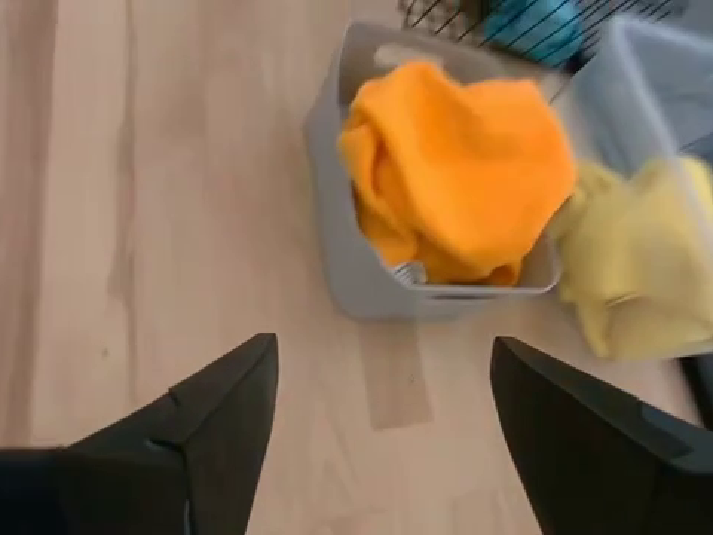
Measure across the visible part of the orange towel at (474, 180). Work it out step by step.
True span ≈ 13.2 cm
Endpoints: (343, 158), (567, 197)
Span in the image = √((567 - 343)² + (197 - 158)²) = 227 px
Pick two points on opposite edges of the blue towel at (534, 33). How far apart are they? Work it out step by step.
True span ≈ 10.9 cm
Endpoints: (484, 33), (581, 33)
Span in the image = 581 - 484 = 97 px
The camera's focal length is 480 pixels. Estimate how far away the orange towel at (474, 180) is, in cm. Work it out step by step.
Depth = focal length × true span / span in the image = 480 × 13.2 / 227 = 27.9 cm
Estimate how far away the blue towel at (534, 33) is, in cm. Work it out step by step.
Depth = focal length × true span / span in the image = 480 × 10.9 / 97 = 53.9 cm
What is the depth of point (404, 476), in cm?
28.8
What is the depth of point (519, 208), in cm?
27.8
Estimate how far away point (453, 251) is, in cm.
28.0
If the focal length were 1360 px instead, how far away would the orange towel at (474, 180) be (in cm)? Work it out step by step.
Depth = focal length × true span / span in the image = 1360 × 13.2 / 227 = 79.1 cm
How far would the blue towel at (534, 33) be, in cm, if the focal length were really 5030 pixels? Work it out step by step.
Depth = focal length × true span / span in the image = 5030 × 10.9 / 97 = 565.2 cm
